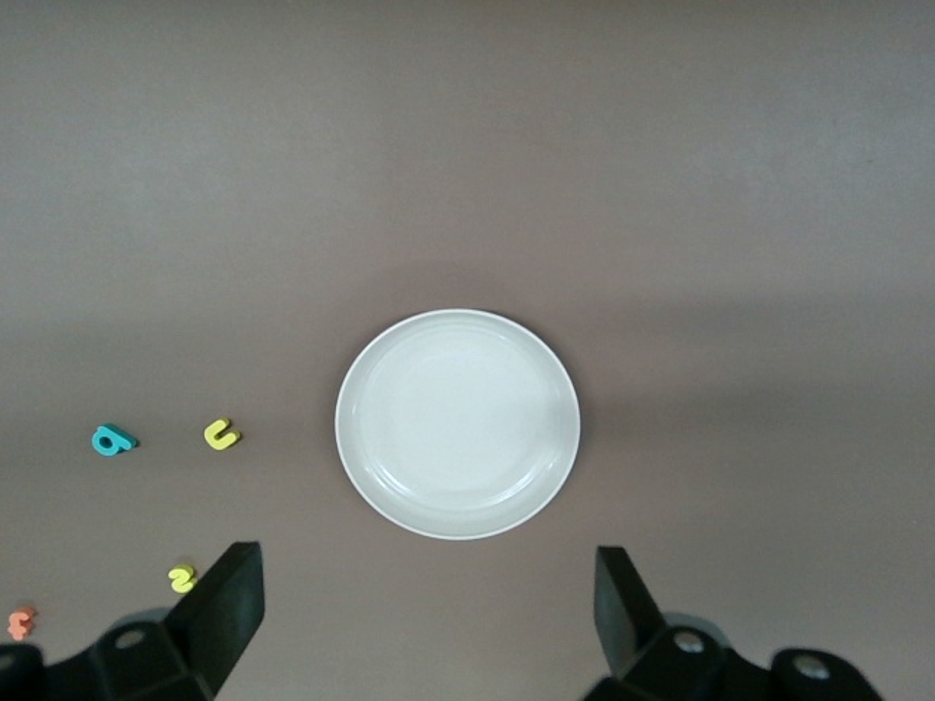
In camera coordinates, the beige plate at 458,422 has a depth of 48 centimetres.
